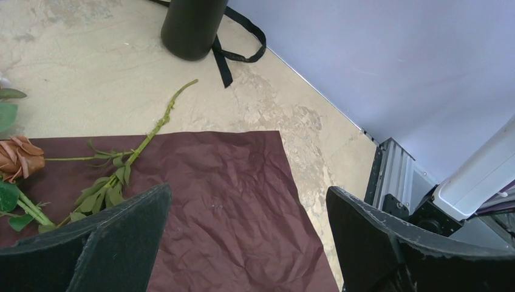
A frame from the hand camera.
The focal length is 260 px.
Measured from the gripper's fingertips, the farther of the brown rose and the smooth matte black cylinder is the smooth matte black cylinder.
For the wrapping paper at (242,243) to get to the brown rose, it must be dragged across the image to the left.
the wrapping paper at (242,243) is the destination; in depth from the camera, the brown rose goes farther
In this shot, the vertical image direction of the wrapping paper at (242,243) with respect to the brown rose is down.
